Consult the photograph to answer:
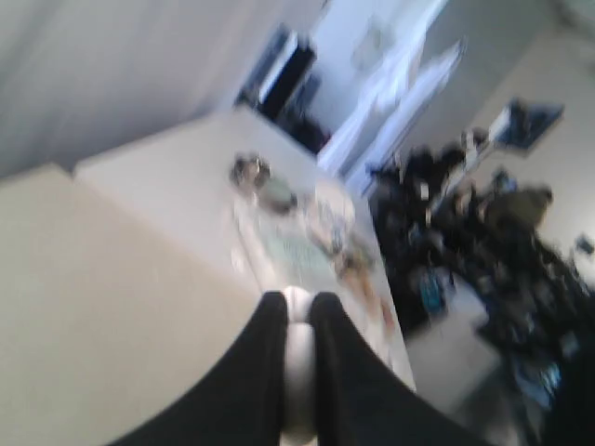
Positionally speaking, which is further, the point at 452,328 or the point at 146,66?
the point at 452,328

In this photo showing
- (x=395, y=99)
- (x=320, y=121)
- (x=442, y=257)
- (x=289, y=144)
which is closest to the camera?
(x=442, y=257)

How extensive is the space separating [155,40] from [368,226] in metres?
1.042

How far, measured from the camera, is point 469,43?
502.5 centimetres

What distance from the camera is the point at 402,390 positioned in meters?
0.075

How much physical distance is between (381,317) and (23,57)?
862 mm

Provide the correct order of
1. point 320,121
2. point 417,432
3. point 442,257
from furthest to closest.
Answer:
point 320,121, point 442,257, point 417,432

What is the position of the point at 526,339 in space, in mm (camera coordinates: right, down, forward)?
(768, 459, 1543)

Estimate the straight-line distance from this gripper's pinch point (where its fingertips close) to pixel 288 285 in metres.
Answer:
0.754

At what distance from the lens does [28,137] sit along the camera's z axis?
81.7 centimetres

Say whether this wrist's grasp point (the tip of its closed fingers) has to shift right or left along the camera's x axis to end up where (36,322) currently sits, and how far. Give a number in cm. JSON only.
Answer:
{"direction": "left", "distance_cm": 28.5}

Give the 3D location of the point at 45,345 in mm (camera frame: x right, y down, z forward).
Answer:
(-265, 151, 488)

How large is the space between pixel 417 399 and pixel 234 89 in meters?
1.832

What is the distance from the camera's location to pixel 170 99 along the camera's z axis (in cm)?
129.6

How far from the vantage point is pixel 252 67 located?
1.895 meters

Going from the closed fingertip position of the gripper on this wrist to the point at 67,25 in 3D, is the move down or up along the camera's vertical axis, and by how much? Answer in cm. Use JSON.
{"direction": "up", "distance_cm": 32.0}

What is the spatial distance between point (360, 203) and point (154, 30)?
1.276 metres

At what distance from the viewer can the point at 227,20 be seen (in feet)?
4.484

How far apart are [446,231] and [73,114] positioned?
3.532 ft

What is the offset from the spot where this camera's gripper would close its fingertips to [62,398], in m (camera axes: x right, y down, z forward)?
(-0.229, 0.159, 0.331)

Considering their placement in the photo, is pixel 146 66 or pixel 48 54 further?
pixel 146 66

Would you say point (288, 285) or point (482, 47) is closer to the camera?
point (288, 285)

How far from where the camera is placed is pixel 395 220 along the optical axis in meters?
1.953

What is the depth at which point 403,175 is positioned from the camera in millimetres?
1877

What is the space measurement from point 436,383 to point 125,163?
1312 millimetres

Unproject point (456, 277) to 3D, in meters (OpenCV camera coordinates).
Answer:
(0.571, 0.269, 1.646)

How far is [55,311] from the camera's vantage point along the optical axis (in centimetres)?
53.3
